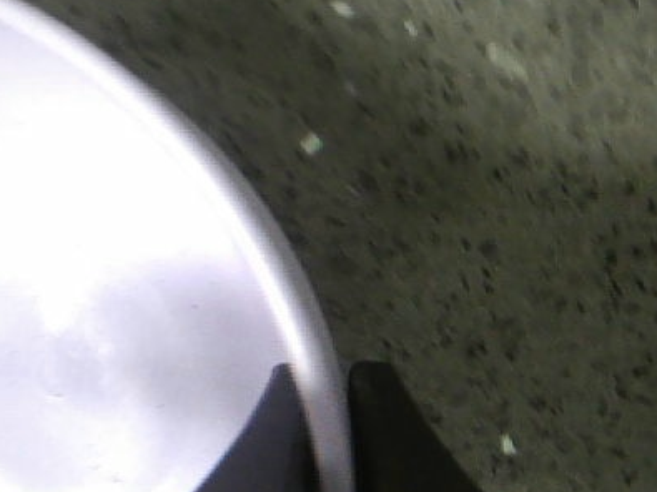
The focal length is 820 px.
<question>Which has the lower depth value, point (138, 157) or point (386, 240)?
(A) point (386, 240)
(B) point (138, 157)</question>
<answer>B</answer>
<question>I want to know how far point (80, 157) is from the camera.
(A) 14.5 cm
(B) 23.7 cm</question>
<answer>A</answer>
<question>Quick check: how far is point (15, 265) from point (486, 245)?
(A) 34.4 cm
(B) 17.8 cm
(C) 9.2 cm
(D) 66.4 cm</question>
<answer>C</answer>
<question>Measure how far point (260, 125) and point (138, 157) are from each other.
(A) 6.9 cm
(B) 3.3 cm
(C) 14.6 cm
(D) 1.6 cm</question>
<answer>B</answer>
